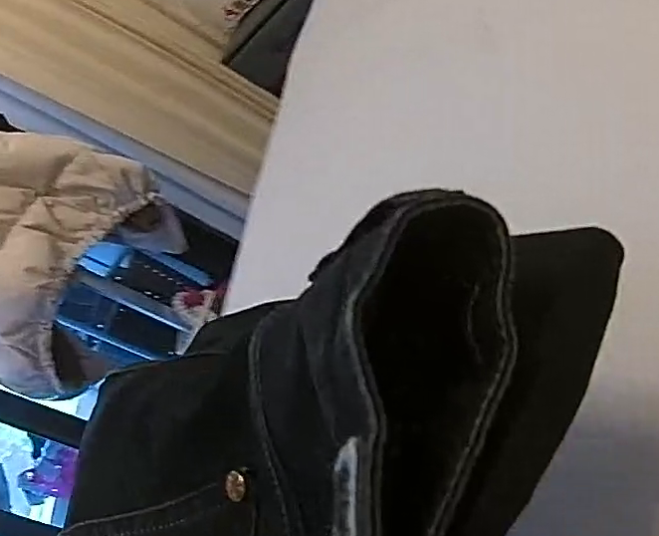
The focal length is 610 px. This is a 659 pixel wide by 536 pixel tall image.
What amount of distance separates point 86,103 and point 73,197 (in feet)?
1.585

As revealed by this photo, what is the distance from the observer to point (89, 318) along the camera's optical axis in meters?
1.455

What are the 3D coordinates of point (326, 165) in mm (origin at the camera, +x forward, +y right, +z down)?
(553, -4, -93)

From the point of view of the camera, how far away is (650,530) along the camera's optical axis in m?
0.166

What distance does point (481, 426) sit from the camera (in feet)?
0.352

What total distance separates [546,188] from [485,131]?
3.43 inches

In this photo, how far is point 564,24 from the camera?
0.362 metres

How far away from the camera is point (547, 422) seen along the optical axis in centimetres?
11.0

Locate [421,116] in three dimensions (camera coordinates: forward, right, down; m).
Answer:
(0.452, 0.067, -0.117)

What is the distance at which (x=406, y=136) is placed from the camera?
453mm

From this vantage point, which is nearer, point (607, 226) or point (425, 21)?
point (607, 226)

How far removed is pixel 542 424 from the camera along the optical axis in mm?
110

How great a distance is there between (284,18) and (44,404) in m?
1.152

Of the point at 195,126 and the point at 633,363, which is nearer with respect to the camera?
the point at 633,363

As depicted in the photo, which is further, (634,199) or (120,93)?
(120,93)

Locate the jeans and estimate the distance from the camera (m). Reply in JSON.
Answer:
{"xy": [456, 341], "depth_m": 0.120}

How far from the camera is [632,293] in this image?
0.223 meters

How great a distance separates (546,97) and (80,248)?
98.3 cm
